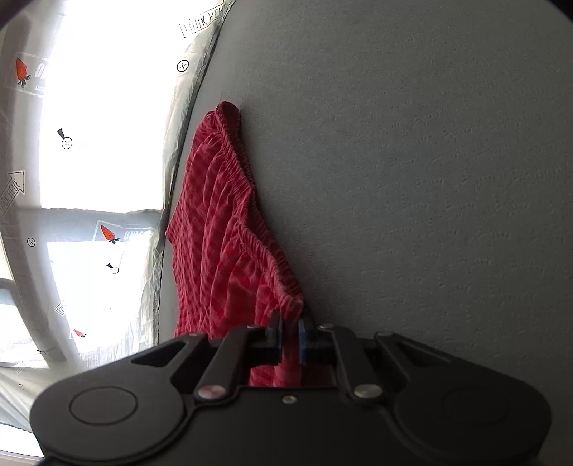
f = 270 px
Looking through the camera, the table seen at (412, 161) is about 5 inches away.
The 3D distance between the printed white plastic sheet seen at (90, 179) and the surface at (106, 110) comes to 7 inches.
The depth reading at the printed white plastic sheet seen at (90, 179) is 18 inches.
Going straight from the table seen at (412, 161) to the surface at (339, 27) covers 5 inches.
